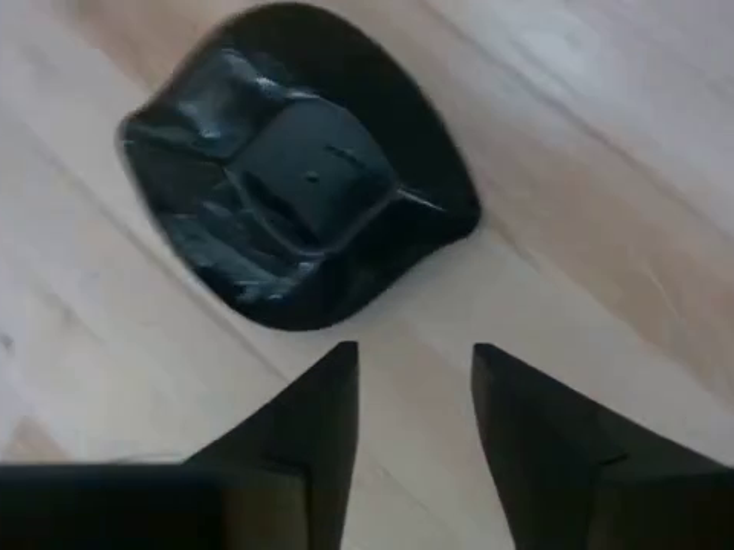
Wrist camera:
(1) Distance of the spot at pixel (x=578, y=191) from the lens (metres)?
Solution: approx. 0.146 metres
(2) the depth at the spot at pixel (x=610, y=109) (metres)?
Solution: approx. 0.140 metres
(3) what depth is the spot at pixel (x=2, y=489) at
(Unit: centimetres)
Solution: approx. 3.5 centimetres
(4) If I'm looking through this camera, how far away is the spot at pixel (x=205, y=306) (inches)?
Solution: approx. 7.2 inches
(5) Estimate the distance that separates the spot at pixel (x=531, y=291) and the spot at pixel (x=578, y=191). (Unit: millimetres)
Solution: approx. 33 millimetres
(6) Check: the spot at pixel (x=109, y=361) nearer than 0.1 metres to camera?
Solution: no
